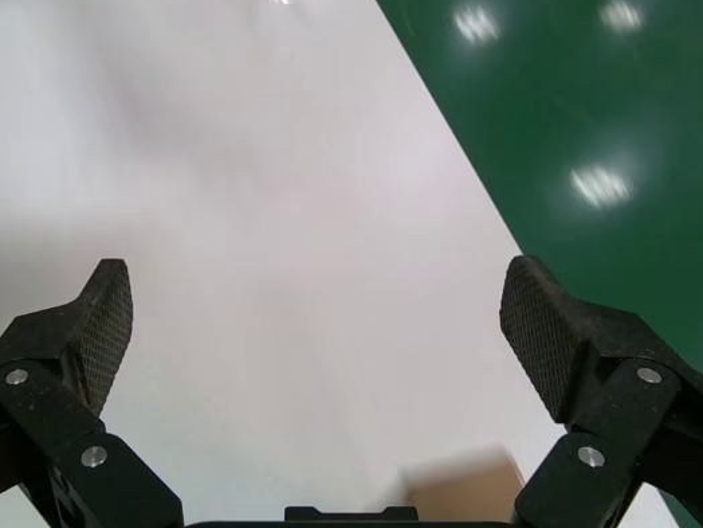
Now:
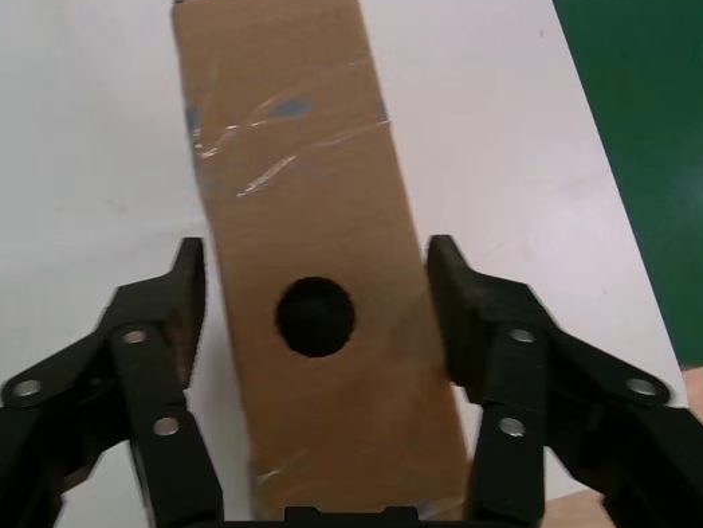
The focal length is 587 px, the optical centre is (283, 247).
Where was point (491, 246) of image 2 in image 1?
out of view
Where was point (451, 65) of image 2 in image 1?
[508, 408]
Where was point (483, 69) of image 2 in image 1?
[535, 411]
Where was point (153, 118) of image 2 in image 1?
[269, 463]
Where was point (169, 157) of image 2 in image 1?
[284, 499]
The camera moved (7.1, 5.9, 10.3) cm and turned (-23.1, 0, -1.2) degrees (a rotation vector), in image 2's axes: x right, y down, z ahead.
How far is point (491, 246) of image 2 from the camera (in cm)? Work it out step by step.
In image 1: out of view, so can't triangulate
Depth by eye: about 36.8 cm
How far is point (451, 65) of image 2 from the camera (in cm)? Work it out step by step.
In image 1: (508, 408)
Lens distortion: small
With the camera's turn undone = (508, 408) rotated by (23.1, 0, 1.2) degrees = (501, 172)
Disparity in y = 172 - 65 = 107 px
Pixels from centre = 172 - 247 = -75 px
Depth = (focal length * move down - pixels from centre * move ahead) / disparity = (587 * 5.9 - (-75) * 10.3) / 107 = (3463.3 - (-772.5)) / 107 = 4235.8 / 107 = 39.6 cm
